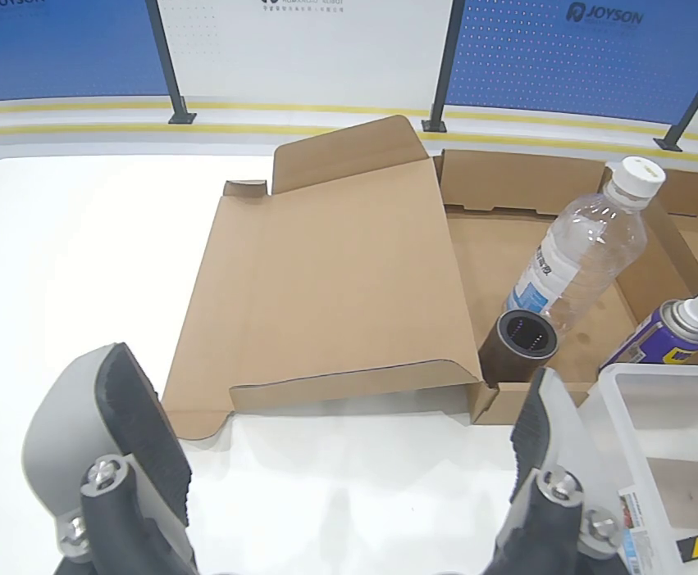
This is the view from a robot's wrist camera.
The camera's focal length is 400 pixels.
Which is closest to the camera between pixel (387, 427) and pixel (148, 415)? Pixel (148, 415) is in front.
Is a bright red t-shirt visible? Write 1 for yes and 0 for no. 0
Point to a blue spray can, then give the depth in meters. (662, 330), 0.303 m
